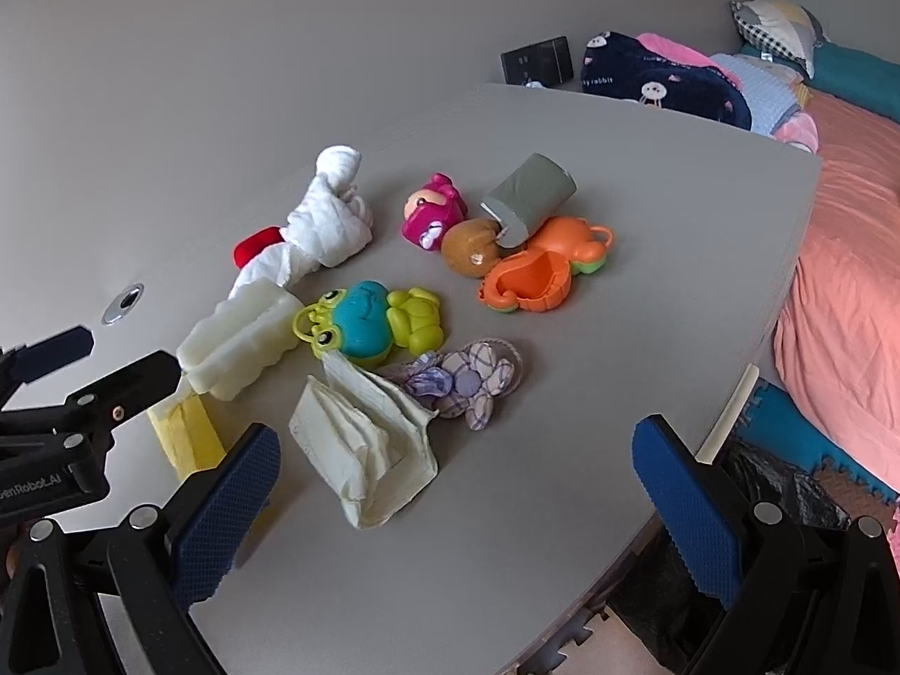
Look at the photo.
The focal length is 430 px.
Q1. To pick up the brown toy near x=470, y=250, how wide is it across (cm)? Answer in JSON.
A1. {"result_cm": 3.5}

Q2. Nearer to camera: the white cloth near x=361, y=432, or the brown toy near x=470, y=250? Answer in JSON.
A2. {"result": "white cloth"}

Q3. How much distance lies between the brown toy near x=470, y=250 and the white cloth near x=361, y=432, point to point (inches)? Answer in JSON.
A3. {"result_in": 4.7}

